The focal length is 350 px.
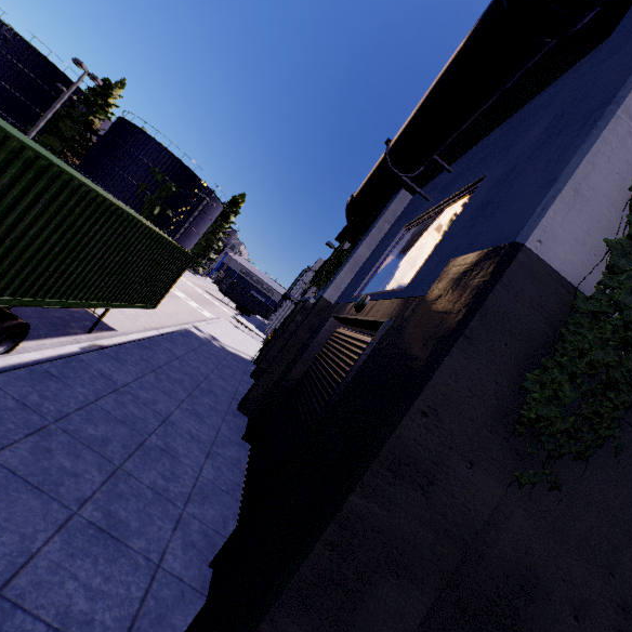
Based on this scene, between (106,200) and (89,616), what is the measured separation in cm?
582

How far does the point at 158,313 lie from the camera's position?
18294mm

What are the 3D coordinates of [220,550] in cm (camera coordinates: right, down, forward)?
(-140, 340, 518)

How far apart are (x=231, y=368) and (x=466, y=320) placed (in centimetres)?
1561

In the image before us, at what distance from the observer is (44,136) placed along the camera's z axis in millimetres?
43781

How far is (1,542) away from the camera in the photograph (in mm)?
3595

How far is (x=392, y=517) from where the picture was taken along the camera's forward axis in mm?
2336

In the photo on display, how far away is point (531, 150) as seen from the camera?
3339 millimetres

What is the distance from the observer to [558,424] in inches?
90.0

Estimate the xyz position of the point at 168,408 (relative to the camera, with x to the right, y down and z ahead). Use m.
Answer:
(-3.67, 2.27, 8.68)

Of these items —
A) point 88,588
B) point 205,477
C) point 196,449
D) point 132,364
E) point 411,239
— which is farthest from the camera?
point 132,364

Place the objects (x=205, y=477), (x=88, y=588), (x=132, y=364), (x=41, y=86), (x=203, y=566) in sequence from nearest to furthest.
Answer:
(x=88, y=588) < (x=203, y=566) < (x=205, y=477) < (x=132, y=364) < (x=41, y=86)

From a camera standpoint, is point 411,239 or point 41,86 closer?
point 411,239

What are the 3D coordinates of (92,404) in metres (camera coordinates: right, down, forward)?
(-4.29, 1.67, 6.71)

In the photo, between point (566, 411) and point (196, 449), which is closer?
point (566, 411)

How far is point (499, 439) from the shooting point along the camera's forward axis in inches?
95.3

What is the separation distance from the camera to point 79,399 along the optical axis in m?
6.56

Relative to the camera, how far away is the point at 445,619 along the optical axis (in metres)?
2.93

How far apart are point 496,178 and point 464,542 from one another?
5.23 m

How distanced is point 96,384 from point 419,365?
24.3 feet

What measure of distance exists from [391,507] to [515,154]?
221 inches

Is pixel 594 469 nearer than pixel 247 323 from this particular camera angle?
Yes

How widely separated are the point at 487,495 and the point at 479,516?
0.15 m
